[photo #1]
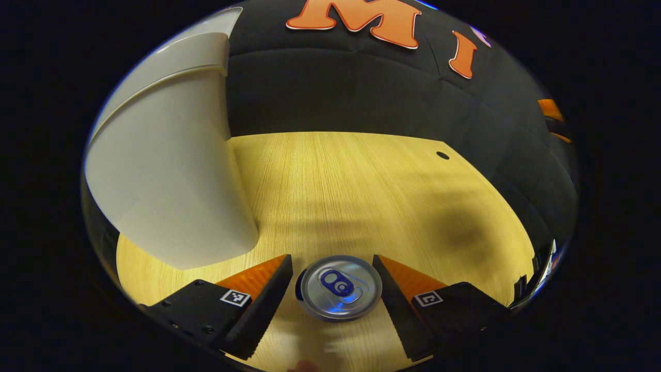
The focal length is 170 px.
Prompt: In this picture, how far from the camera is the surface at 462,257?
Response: around 9.0 inches

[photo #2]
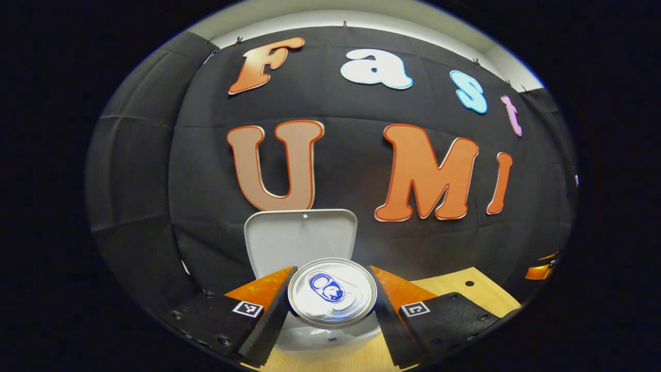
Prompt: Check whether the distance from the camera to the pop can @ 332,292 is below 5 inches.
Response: yes

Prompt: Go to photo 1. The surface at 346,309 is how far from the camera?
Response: around 3.5 inches

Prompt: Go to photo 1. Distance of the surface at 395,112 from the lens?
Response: around 19.3 inches

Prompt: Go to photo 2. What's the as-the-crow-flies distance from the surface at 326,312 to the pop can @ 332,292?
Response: around 0.7 inches

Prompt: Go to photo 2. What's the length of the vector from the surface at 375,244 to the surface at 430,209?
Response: around 9.1 inches

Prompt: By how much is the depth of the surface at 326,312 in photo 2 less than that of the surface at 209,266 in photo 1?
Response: 4.3 inches

